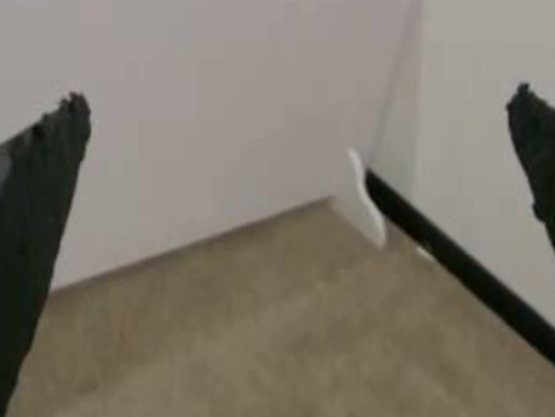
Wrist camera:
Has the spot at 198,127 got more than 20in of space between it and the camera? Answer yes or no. Yes
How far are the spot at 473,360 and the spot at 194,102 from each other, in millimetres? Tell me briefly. The distance from the spot at 473,360 to the spot at 194,102 is 588mm.
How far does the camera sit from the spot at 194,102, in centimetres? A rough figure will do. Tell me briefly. In this image, the depth of the spot at 194,102 is roughly 88cm.
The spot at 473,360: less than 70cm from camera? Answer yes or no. No
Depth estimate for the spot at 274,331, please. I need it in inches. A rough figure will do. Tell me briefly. The spot at 274,331 is at a depth of 37in.
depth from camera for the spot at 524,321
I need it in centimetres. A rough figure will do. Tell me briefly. The depth of the spot at 524,321 is 114cm.
